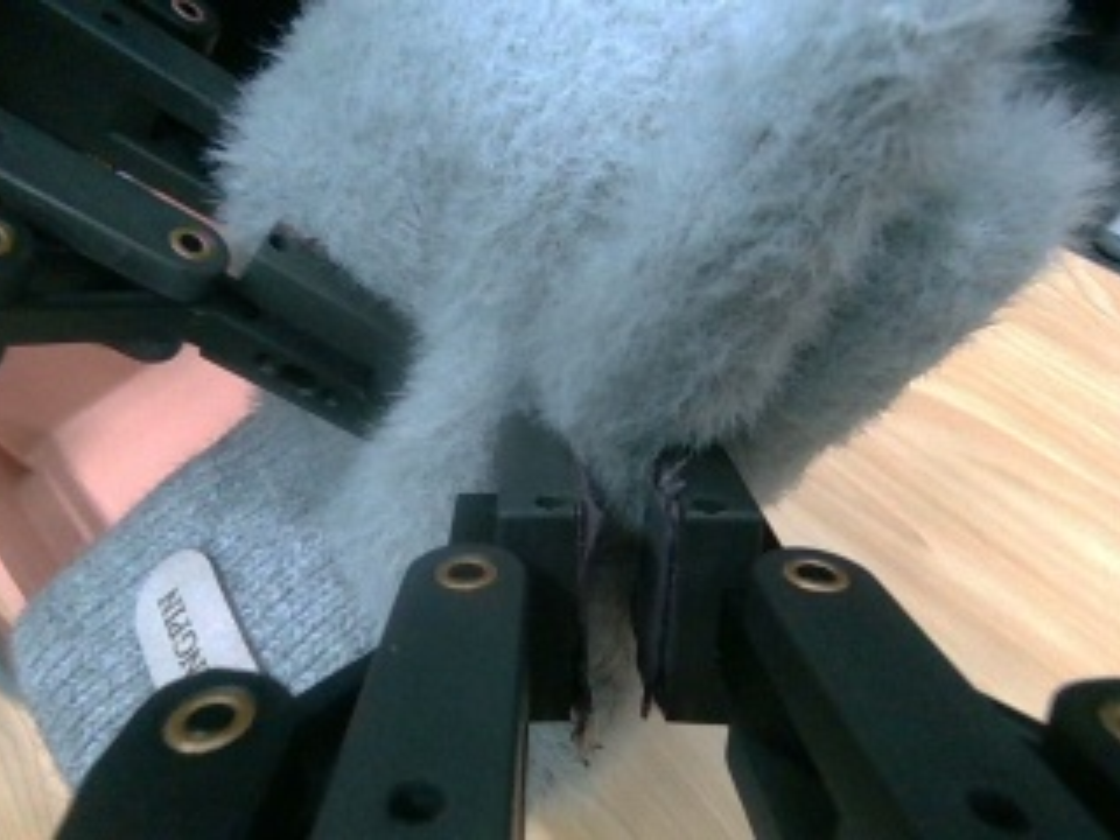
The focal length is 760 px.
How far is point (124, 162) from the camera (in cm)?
12.8
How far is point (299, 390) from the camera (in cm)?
12.2
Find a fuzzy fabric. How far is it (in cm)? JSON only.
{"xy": [687, 208], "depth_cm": 7.9}
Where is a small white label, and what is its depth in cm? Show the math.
Pixel: (190, 631)
Edges: (141, 644), (227, 606)
Span in the image = √((227 − 141)² + (644 − 606)²) = 94 px
Real span ≈ 1.6 cm
Depth = focal length × real span ÷ span in the image = 760 × 1.6 ÷ 94 = 12.9 cm
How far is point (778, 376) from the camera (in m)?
0.09
